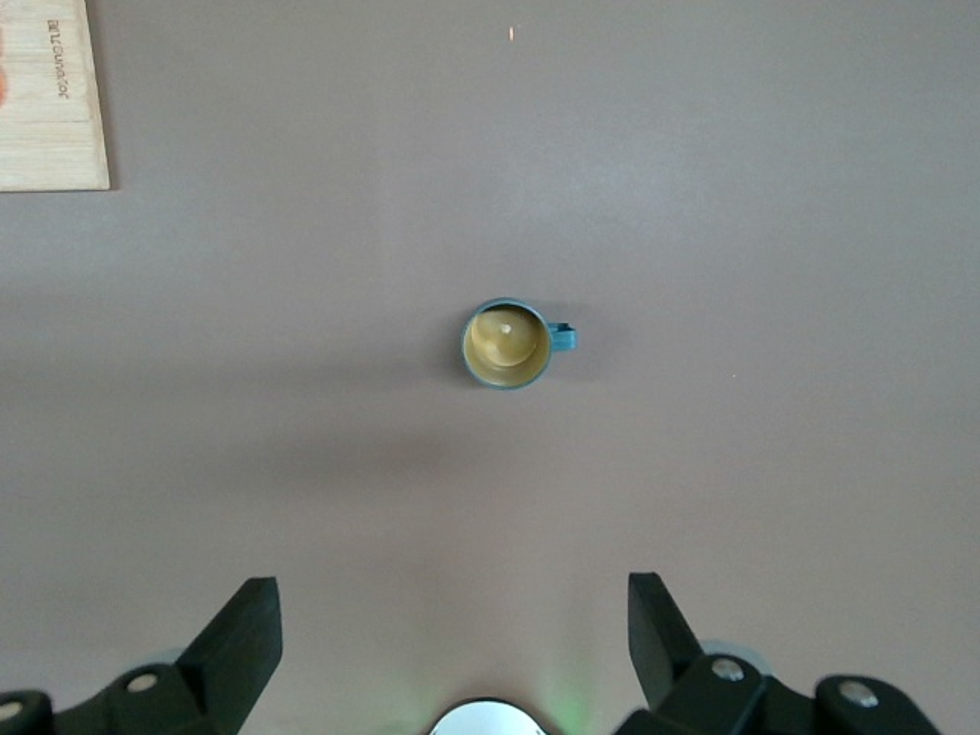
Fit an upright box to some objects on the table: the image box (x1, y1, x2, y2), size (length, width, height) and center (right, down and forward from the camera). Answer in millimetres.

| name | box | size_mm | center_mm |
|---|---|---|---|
| blue mug | [461, 299, 577, 390] | [103, 89, 38] | [21, -27, 606] |

